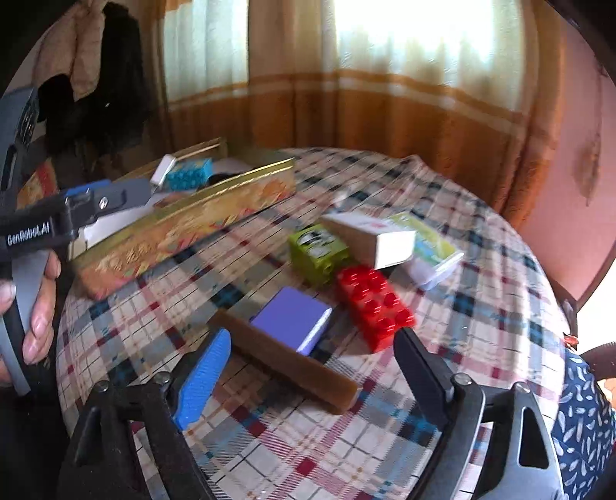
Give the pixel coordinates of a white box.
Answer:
[369, 238]

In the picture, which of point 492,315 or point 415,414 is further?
point 492,315

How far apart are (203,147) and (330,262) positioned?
33.2 centimetres

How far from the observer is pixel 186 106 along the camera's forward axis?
0.970 metres

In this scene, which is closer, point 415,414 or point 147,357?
point 415,414

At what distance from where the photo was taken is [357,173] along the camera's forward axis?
1.174ft

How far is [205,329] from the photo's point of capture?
15.6 centimetres

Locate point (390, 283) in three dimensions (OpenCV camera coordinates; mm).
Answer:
(66, 15, 189)

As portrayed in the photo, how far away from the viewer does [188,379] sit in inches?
2.74

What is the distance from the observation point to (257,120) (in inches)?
26.64

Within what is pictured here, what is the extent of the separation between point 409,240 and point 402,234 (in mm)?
11

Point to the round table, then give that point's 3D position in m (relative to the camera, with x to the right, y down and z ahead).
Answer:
(481,308), at (0.145, 0.037, 0.160)

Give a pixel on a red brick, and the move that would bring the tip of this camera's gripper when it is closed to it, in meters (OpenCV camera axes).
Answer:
(374, 303), offset (0.040, -0.012, 0.018)

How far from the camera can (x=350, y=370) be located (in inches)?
5.35

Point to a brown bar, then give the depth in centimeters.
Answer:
[285, 366], 11.5 centimeters

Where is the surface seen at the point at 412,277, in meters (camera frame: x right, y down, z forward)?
(0.085, 0.010, 0.186)

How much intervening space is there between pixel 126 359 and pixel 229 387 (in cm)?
8.7

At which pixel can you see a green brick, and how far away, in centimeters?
[316,250], 17.3 centimeters

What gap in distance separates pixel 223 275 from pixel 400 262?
0.486 ft

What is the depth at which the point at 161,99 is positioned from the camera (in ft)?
3.269

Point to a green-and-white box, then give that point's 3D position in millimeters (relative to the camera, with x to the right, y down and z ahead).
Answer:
(430, 250), at (101, -12, 181)

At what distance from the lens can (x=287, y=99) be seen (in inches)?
25.70

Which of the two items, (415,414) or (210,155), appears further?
(210,155)
